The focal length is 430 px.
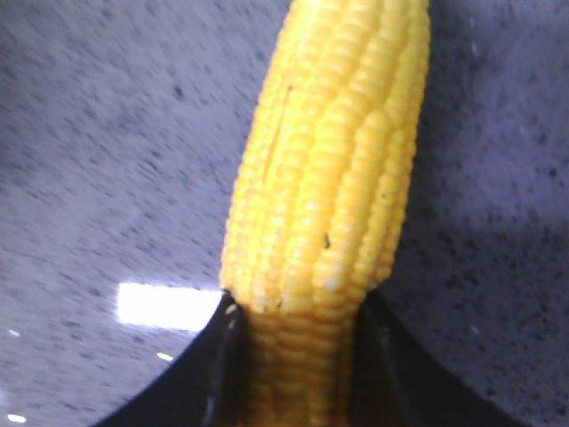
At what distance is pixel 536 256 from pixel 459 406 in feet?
0.303

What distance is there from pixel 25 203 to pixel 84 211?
30 millimetres

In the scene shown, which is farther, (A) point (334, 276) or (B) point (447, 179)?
(B) point (447, 179)

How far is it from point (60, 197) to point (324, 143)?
138 millimetres

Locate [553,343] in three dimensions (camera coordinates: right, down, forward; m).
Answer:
(0.084, 0.044, 0.138)

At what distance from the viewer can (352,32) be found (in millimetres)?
98

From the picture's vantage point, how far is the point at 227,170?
0.550ft

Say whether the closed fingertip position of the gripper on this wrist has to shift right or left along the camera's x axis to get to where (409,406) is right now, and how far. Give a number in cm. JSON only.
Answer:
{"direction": "right", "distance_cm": 1.8}

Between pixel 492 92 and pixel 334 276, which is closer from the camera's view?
pixel 334 276

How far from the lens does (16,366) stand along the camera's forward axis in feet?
0.620

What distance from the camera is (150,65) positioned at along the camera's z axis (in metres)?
0.176

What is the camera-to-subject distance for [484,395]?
14.3 centimetres

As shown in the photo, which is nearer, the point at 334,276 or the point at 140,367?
the point at 334,276

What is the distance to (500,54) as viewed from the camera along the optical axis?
144 millimetres

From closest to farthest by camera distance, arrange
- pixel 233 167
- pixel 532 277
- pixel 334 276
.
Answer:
pixel 334 276 → pixel 532 277 → pixel 233 167

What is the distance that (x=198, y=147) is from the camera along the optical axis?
171 mm

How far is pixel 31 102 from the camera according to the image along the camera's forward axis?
0.625 feet

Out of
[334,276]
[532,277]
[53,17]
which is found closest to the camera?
[334,276]

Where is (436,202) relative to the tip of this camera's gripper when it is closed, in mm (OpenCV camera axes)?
(50, -32, 31)

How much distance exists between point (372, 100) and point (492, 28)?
76 millimetres

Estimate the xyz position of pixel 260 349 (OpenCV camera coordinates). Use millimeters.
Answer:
(-6, 32, 98)

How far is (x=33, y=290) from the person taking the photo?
188 millimetres

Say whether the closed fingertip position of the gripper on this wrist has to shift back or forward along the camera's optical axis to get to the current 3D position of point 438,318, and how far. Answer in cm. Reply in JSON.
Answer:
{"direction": "forward", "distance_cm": 3.0}

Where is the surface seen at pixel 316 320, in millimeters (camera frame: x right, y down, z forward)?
(6, 25, 95)

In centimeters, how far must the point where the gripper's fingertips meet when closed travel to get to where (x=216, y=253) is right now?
5.9

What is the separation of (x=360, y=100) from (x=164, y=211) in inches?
4.10

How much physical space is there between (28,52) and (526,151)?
0.202 m
